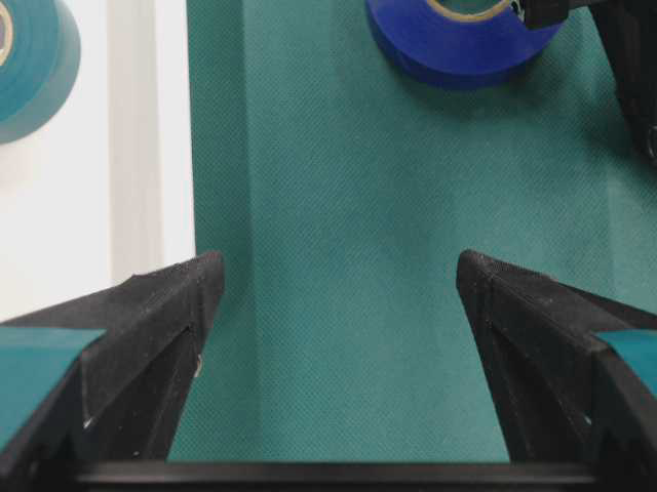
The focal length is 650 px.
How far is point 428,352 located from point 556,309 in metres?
0.126

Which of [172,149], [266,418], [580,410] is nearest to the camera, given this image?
[580,410]

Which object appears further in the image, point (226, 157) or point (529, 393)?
point (226, 157)

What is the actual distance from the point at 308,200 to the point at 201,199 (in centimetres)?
4.0

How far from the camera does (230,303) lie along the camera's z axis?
0.782 ft

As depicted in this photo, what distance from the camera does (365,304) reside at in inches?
9.29

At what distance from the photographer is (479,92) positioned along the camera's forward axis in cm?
24.3

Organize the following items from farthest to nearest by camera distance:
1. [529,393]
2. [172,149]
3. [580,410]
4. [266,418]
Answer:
[266,418] > [172,149] > [529,393] > [580,410]

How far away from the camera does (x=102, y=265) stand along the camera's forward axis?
24.0 centimetres

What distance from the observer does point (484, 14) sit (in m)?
0.228

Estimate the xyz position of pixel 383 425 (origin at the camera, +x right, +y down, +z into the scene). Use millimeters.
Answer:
(23, 65, 230)

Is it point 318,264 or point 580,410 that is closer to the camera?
point 580,410

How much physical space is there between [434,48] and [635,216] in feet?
0.310

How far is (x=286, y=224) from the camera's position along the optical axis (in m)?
0.241

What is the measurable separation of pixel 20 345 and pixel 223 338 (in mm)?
144

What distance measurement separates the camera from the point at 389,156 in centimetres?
24.2

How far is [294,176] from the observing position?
243 mm

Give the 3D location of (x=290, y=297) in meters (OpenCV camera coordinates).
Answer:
(-0.010, 0.020, 0.238)

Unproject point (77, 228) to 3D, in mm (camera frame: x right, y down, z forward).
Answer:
(-89, -5, 242)

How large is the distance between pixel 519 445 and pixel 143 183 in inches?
6.63

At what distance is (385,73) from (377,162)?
3.5cm

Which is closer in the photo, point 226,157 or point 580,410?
point 580,410

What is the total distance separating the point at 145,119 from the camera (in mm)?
244
